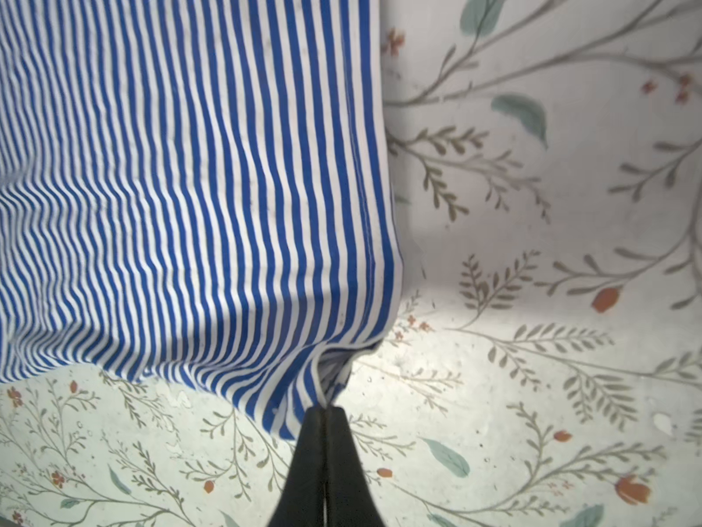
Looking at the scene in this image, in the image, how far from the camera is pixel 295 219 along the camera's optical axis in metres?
0.150

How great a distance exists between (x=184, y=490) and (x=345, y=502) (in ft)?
0.702

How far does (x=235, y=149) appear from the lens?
15.1 cm

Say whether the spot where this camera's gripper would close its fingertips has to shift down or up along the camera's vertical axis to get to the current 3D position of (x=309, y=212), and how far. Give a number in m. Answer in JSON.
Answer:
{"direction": "up", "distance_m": 0.073}

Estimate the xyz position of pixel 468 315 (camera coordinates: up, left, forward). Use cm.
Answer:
(-2.2, -5.3, 14.2)

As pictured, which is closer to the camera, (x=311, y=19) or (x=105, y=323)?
(x=311, y=19)

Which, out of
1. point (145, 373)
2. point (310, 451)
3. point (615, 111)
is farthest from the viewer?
point (145, 373)

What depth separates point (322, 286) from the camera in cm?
15.3

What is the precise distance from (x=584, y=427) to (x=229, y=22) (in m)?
0.243

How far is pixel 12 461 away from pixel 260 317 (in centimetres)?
31.5

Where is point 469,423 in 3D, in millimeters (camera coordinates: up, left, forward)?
(-72, -56, 150)

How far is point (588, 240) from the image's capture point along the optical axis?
127mm

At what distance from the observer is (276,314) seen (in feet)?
0.527

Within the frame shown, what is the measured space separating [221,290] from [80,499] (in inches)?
9.53

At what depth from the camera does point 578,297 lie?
0.131 meters

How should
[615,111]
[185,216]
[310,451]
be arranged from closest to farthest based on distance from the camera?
[310,451]
[615,111]
[185,216]

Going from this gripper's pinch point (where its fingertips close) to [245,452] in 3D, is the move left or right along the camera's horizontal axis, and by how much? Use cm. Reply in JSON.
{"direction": "left", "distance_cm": 5.8}

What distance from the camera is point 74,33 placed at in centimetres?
16.1

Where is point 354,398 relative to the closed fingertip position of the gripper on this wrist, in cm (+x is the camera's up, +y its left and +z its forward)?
(-2.0, -1.1, 6.7)

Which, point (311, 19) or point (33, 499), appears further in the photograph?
point (33, 499)

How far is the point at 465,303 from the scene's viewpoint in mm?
141

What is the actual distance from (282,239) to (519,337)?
12.0cm

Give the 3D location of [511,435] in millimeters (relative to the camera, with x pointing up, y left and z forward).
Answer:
(-75, -74, 146)

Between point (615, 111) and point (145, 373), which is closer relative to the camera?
point (615, 111)

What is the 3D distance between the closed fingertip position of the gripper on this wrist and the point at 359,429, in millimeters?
79

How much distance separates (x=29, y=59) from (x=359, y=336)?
0.266 metres

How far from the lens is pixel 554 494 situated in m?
0.147
